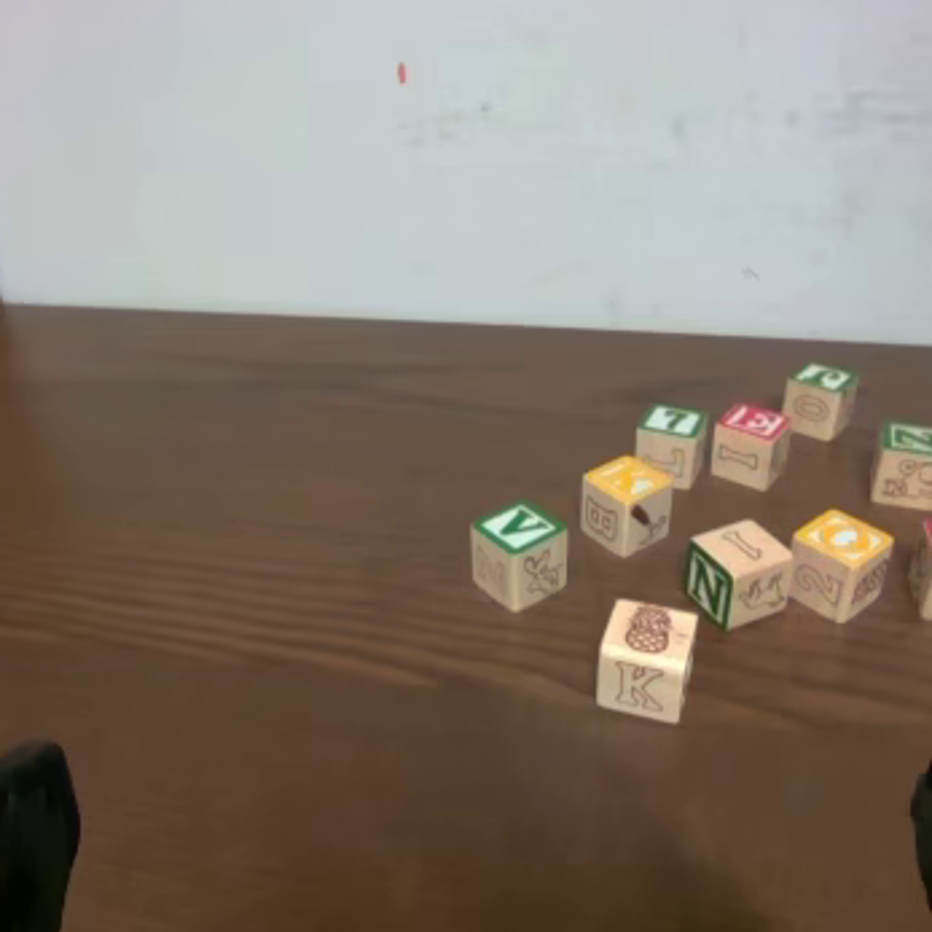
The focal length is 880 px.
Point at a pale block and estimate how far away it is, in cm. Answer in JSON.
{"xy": [739, 562], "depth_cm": 34.1}
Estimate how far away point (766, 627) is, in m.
0.353
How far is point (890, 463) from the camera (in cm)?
41.3
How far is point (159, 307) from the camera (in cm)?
68.0
